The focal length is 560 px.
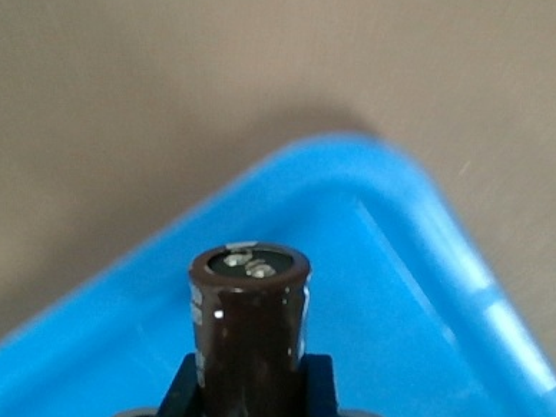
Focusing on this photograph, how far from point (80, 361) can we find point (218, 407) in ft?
0.329

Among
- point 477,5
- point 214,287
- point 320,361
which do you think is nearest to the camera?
point 214,287

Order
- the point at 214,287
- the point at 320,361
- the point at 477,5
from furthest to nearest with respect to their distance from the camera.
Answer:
1. the point at 477,5
2. the point at 320,361
3. the point at 214,287

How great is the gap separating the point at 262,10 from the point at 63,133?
0.083 meters

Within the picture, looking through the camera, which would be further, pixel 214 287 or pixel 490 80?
pixel 490 80

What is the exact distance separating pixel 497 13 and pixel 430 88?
0.107 feet

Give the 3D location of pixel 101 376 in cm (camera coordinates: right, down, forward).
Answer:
(-7.0, 6.6, 22.1)

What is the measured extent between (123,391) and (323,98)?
0.454 feet

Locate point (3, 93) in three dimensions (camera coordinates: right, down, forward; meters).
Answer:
(-0.097, -0.041, 0.197)

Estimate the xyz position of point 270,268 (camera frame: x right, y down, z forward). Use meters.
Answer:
(-0.002, 0.014, 0.135)

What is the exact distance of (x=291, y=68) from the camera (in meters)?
0.190

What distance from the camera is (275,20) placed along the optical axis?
18.7 cm

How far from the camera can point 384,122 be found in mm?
194

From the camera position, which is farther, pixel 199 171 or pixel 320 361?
pixel 199 171

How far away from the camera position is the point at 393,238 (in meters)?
0.199

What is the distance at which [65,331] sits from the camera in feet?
0.591

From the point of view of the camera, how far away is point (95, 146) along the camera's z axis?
0.201m

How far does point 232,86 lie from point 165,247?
0.201 ft

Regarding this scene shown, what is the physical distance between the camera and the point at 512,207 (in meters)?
0.200

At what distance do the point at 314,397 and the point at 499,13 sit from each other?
5.41 inches

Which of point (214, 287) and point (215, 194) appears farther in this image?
point (215, 194)

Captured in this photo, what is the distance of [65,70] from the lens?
0.194 m

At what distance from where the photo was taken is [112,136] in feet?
0.655
